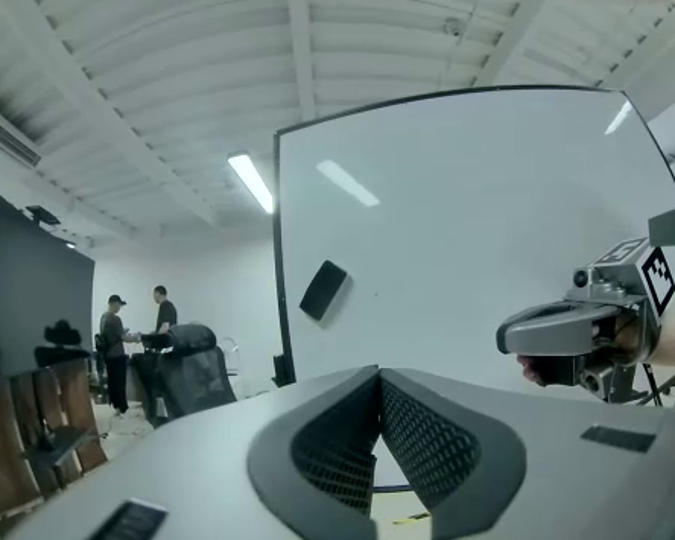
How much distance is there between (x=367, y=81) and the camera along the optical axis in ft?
5.016

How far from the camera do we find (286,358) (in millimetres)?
480

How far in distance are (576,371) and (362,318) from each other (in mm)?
351

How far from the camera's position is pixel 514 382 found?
34.1 cm

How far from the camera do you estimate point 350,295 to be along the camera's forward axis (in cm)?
45.8

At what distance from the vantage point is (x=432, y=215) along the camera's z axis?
429 millimetres

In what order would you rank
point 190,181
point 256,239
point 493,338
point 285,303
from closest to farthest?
point 493,338 → point 285,303 → point 190,181 → point 256,239

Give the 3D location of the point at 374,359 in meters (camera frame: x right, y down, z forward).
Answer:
(0.068, 0.174, 0.428)

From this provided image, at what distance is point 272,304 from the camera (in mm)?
3373

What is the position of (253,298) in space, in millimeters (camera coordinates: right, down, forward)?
(-1246, 431, 3397)

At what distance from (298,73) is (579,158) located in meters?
1.668

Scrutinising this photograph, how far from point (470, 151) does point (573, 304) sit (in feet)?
1.352

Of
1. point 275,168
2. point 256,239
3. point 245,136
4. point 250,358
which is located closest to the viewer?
point 275,168

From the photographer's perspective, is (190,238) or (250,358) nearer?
(250,358)

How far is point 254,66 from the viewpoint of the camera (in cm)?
131.6

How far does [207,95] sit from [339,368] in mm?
2204

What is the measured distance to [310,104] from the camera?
1563mm

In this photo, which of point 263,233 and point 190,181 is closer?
point 190,181

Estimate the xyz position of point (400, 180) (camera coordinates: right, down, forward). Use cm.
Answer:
(13.3, -19.5, 46.0)

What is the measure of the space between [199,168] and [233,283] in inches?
67.05

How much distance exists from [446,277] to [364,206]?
22.7 centimetres

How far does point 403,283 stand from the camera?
0.429 metres

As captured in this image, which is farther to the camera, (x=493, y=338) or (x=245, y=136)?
(x=245, y=136)
